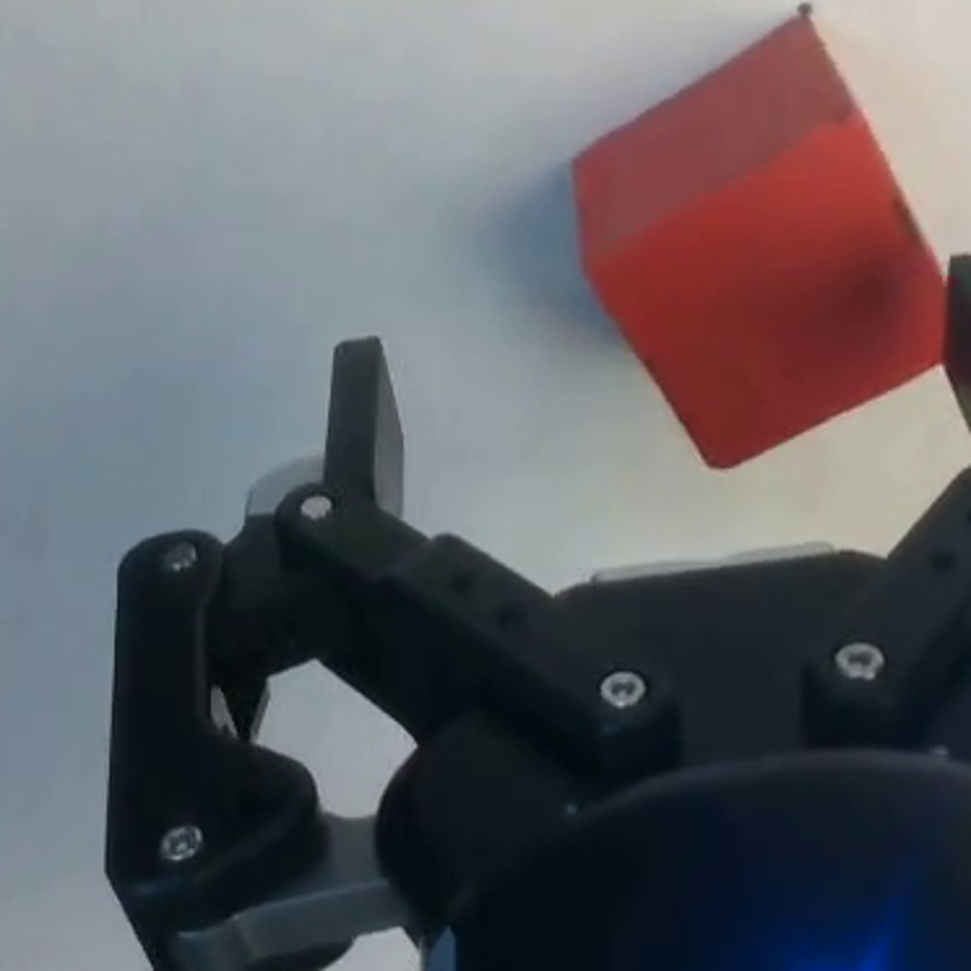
| width of the cube at (758, 243) in scene | 4.8 cm |
